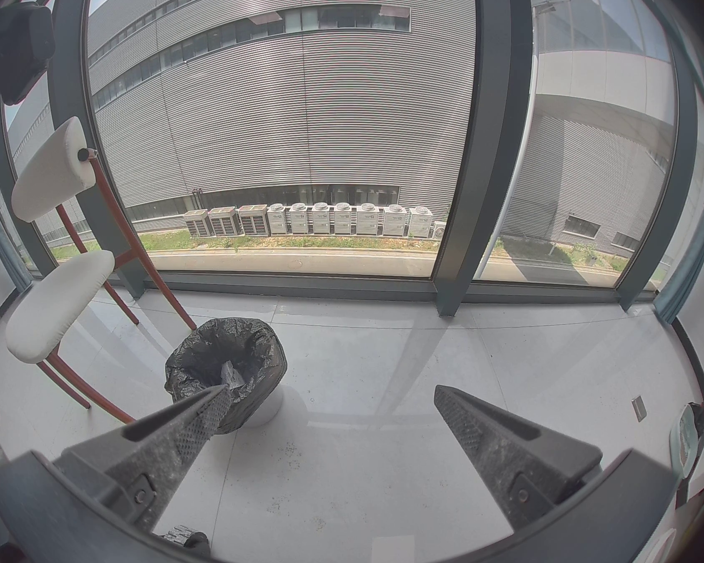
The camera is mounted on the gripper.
Question: Looking at this photo, what's the depth of the spot at pixel (216,127)? Tell me briefly.
Answer: 20.4in, roughly.

Question: Let me know how far beyond the spot at pixel (510,401) the spot at pixel (159,249) sits along the viewing direction. Tell me briefly.
Answer: Estimated 10.6in.

Question: What's the distance from my viewpoint to the spot at pixel (431,339)? Tell me briefly.
Answer: 28.9in, roughly.

Question: Looking at this photo, what's the depth of the spot at pixel (204,282)? Tell me briefly.
Answer: Estimated at 33.5in.

